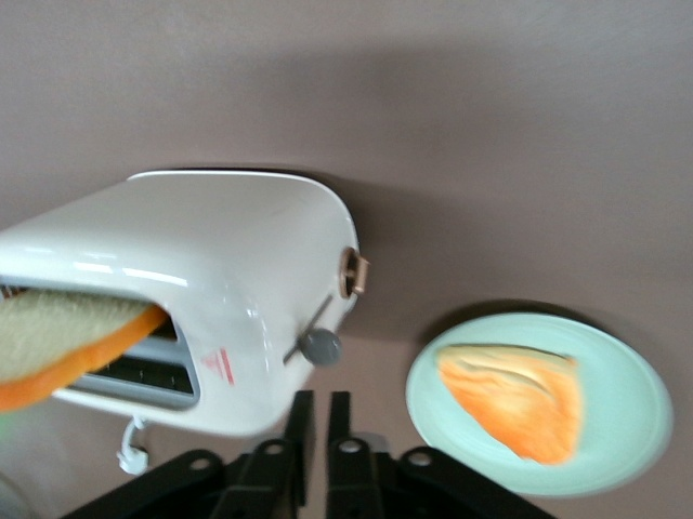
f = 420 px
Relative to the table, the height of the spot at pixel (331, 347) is 5.4 inches.
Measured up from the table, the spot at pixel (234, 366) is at 6.4 inches.
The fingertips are 8.1 inches off the table.
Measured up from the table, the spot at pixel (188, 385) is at 6.1 inches.
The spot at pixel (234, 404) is 6.4 inches above the table.
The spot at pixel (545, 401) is 1.7 inches above the table.
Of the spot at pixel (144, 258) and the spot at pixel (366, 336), the spot at pixel (144, 258) is higher.
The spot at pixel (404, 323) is 0.0 inches above the table.
